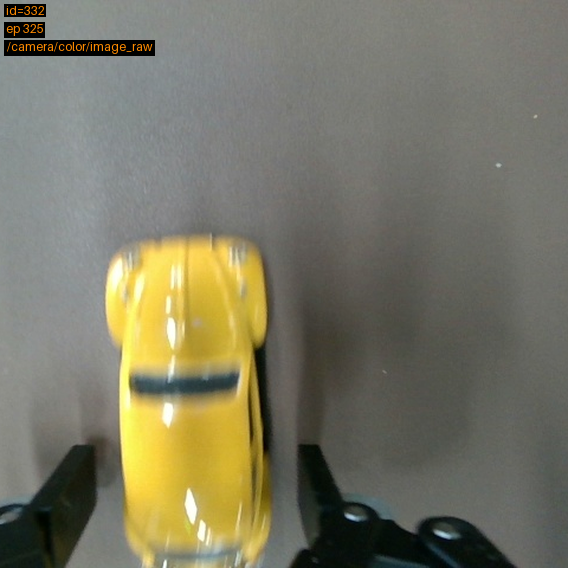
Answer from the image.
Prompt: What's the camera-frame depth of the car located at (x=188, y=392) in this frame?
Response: 12.4cm

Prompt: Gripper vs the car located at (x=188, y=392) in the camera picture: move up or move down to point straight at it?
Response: up

